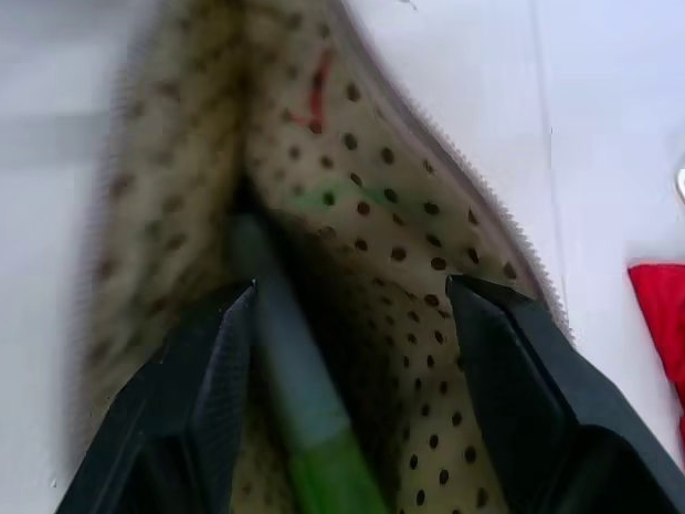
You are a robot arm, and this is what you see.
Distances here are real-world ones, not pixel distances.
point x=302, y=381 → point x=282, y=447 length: 2.1 cm
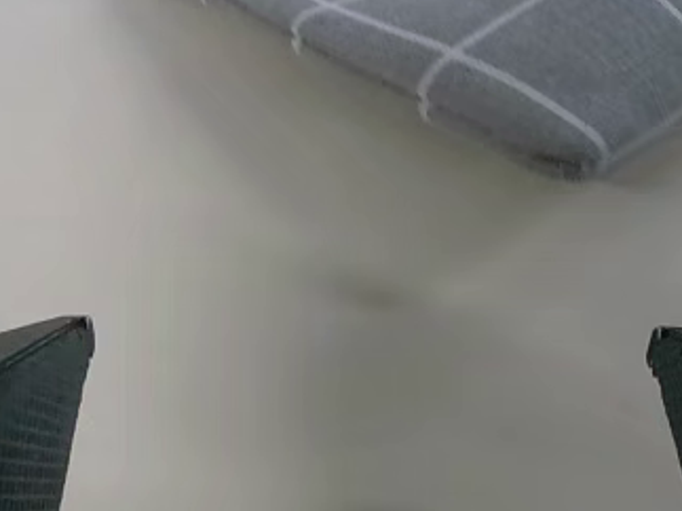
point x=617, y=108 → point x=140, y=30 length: 11.6 cm
